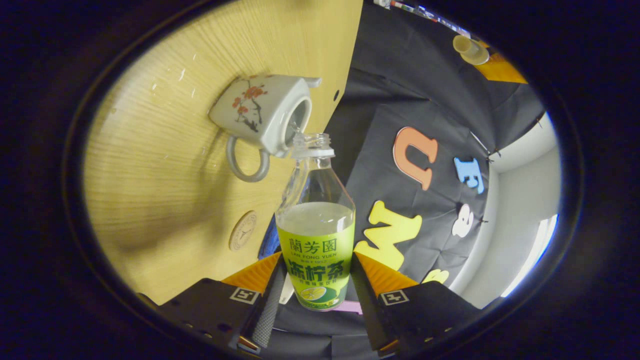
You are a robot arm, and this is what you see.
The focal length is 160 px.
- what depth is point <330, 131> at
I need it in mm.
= 681
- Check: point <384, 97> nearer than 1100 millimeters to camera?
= yes
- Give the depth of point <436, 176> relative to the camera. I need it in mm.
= 726
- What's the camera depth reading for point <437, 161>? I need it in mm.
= 740
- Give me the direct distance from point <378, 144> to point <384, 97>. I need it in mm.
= 387
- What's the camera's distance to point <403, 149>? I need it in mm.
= 714
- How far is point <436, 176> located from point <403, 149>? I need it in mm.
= 273
